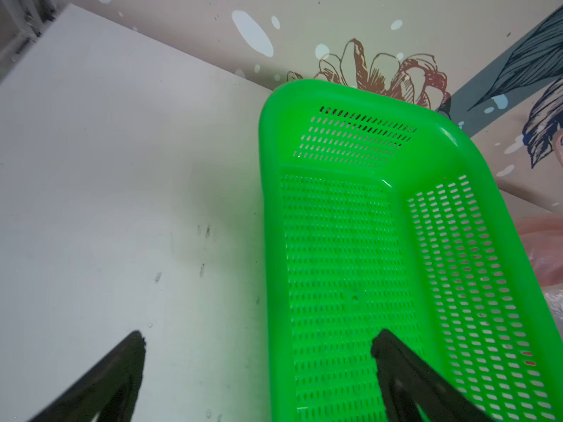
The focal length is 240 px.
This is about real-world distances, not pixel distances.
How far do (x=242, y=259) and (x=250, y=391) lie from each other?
110 millimetres

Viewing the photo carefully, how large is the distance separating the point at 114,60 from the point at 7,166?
157 millimetres

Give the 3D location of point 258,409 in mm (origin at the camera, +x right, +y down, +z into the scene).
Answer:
(-22, 164, 212)

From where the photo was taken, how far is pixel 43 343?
167 millimetres

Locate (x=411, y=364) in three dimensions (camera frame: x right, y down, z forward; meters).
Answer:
(0.040, 0.044, 0.079)

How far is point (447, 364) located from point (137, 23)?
1.770 ft

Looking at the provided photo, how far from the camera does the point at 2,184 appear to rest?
186 millimetres

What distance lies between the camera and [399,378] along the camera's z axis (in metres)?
0.084

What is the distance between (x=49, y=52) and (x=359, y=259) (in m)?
0.419

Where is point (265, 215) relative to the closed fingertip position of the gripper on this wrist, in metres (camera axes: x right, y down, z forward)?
(-0.002, -0.046, 0.078)

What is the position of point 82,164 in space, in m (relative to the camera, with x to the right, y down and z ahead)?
(-0.197, -0.043, 0.216)

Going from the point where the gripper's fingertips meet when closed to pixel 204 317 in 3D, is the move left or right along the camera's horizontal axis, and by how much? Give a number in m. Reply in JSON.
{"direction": "left", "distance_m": 0.062}

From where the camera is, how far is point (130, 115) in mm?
250

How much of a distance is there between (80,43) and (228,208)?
0.830ft

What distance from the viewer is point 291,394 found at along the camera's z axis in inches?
5.49

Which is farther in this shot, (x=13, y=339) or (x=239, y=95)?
(x=239, y=95)

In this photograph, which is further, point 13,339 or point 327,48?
point 327,48

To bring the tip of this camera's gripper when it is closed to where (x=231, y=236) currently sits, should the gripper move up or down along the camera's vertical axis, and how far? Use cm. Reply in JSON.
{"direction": "up", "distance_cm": 2.4}

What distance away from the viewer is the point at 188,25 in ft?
0.959

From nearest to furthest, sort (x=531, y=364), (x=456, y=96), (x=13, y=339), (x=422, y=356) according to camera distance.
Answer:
(x=13, y=339) < (x=531, y=364) < (x=422, y=356) < (x=456, y=96)

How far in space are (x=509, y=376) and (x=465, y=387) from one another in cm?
4.3

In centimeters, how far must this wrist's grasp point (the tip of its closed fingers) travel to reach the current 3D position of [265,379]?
16.0

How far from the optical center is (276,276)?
160 millimetres

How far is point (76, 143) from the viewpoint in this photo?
0.718ft

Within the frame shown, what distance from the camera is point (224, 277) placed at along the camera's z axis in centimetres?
23.5

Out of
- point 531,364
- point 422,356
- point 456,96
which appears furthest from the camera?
point 456,96

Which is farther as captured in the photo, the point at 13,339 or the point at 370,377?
the point at 370,377
